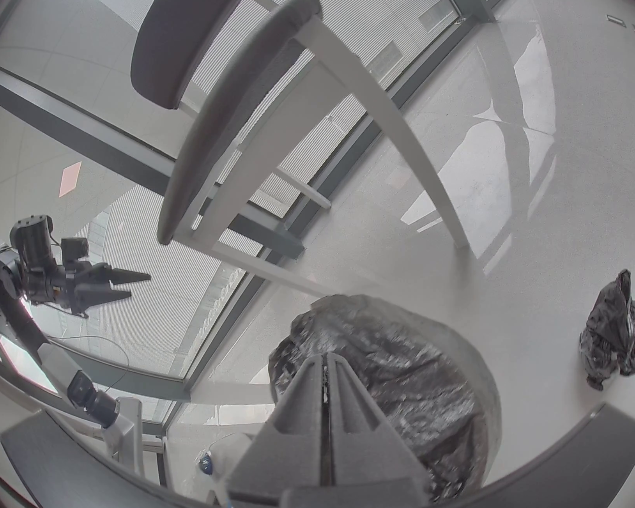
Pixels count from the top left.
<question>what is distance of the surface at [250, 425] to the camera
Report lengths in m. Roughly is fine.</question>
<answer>0.58 metres</answer>
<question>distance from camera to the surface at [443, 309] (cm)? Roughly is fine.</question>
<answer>32 centimetres</answer>
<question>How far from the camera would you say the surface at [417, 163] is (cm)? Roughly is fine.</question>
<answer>19 centimetres</answer>
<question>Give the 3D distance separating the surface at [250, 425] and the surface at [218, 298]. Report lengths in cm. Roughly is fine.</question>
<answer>59 centimetres</answer>
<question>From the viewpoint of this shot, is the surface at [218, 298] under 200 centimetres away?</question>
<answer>yep</answer>
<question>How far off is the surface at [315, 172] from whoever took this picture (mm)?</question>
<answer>762 millimetres</answer>
